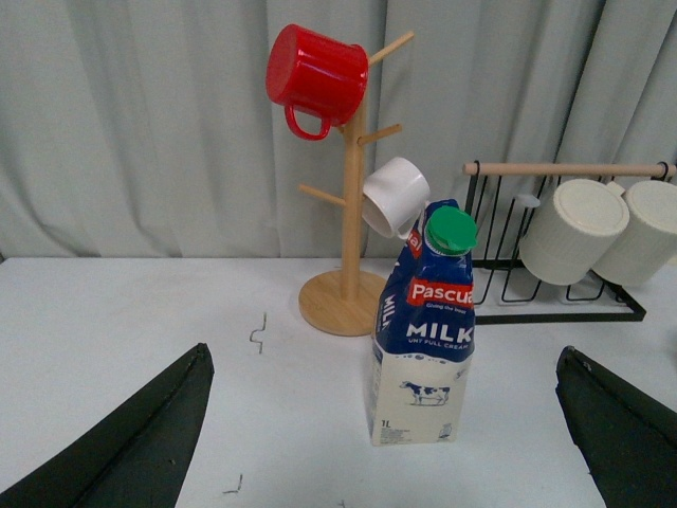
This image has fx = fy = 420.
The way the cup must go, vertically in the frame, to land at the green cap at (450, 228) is down.
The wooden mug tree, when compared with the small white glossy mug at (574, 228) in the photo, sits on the left.
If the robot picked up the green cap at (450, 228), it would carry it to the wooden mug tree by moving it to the left in the frame.
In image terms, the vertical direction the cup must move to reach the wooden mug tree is down.
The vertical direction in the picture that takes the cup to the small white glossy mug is down.
